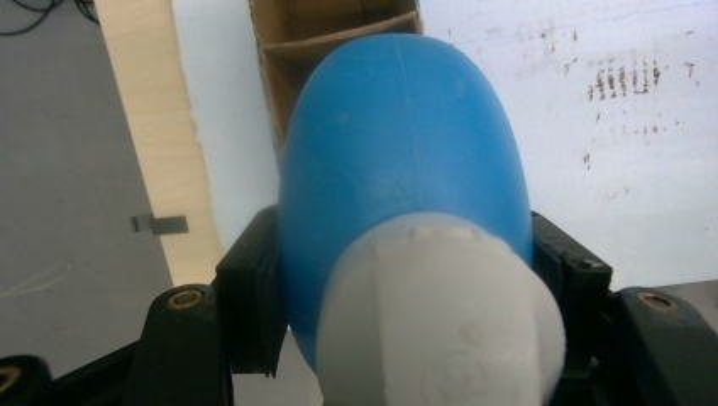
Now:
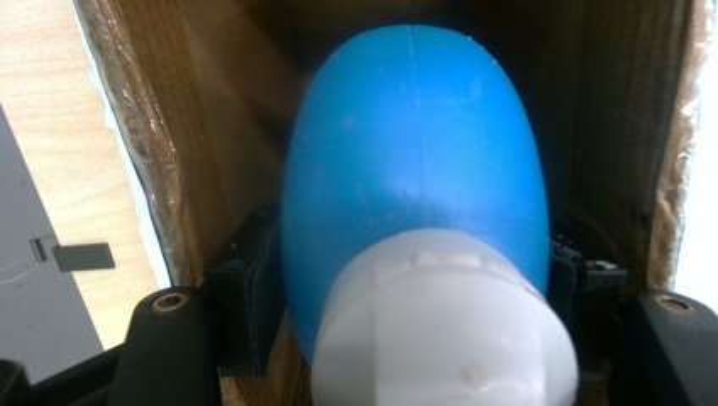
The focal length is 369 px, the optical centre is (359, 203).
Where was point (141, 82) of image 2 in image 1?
[275, 116]
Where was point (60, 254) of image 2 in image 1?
[153, 223]
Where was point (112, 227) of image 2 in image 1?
[190, 205]
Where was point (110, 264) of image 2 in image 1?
[186, 230]
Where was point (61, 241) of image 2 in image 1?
[155, 214]
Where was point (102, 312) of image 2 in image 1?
[176, 263]
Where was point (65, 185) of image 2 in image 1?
[162, 178]
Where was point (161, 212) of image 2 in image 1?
[277, 155]
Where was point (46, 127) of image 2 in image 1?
[155, 142]
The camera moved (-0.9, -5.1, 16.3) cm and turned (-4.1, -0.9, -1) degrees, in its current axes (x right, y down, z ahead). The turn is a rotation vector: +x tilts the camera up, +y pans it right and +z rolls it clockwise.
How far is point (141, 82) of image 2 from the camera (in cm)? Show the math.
Match in image 1: (275, 116)
Lens distortion: small
With the camera's turn undone = (275, 116) rotated by (4.1, 0.9, 1) degrees = (281, 87)
Parallax in x = 281 - 141 = 140 px
Pixels from centre = 281 - 359 = -78 px
Depth = (focal length * move right - pixels from centre * move ahead) / parallax = (369 * (-0.9) - (-78) * 16.3) / 140 = (-332.1 - (-1271.4)) / 140 = 939.3 / 140 = 6.7 cm
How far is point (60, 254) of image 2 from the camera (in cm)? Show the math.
Match in image 1: (153, 223)
Lens distortion: small
With the camera's turn undone = (153, 223) rotated by (4.1, 0.9, 1) degrees = (161, 193)
Parallax in x = 161 - 60 = 101 px
Pixels from centre = 161 - 359 = -198 px
Depth = (focal length * move right - pixels from centre * move ahead) / parallax = (369 * (-0.9) - (-198) * 16.3) / 101 = (-332.1 - (-3227.4)) / 101 = 2895.3 / 101 = 28.7 cm
